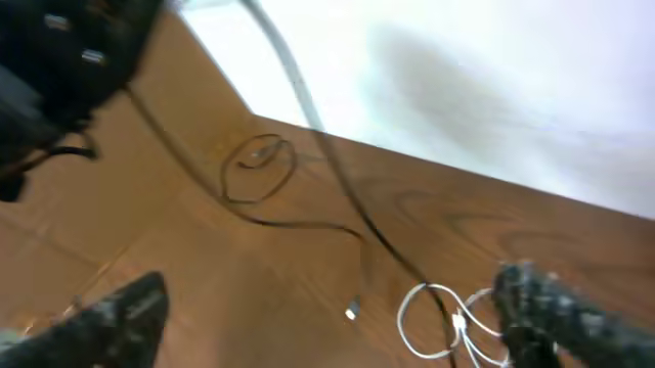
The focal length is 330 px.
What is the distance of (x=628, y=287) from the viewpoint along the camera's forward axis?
0.421 metres

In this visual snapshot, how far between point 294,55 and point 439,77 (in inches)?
12.39

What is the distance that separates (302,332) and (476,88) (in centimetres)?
47.3

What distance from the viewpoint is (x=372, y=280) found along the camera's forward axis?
568 millimetres

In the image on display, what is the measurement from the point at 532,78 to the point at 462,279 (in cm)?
30.0

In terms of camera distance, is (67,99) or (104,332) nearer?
(104,332)

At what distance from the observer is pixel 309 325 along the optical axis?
1.854 feet

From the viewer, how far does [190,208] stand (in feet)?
2.979

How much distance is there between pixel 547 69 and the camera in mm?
382

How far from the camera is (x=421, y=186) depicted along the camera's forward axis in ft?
2.115

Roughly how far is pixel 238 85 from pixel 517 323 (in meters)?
0.987

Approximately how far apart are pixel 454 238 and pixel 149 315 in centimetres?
54.0

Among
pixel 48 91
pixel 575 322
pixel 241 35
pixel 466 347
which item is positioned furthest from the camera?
pixel 241 35

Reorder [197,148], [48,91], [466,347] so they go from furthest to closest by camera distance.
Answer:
[197,148]
[466,347]
[48,91]

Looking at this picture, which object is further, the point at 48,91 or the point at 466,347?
the point at 466,347

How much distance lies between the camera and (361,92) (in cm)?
63.6

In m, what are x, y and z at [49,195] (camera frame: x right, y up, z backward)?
(-0.635, -0.030, -0.758)

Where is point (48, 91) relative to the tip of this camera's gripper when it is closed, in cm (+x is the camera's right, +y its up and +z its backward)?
(-15.2, 8.5, -8.7)

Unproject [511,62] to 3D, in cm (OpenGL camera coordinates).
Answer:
(22.9, 14.7, -40.3)

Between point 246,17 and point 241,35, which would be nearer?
point 246,17

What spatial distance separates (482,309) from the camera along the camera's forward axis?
47.3cm

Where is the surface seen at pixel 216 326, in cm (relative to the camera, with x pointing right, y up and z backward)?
(-20.9, -27.9, -64.0)

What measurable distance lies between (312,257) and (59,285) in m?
0.676

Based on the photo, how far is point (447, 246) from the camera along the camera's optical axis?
550 mm

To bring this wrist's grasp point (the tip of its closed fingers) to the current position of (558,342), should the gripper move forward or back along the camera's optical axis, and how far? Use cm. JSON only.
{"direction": "back", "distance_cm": 2.3}

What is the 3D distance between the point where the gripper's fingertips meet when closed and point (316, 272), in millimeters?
545

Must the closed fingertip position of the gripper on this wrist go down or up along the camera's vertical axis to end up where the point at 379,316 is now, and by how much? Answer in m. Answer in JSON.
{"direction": "down", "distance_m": 0.178}
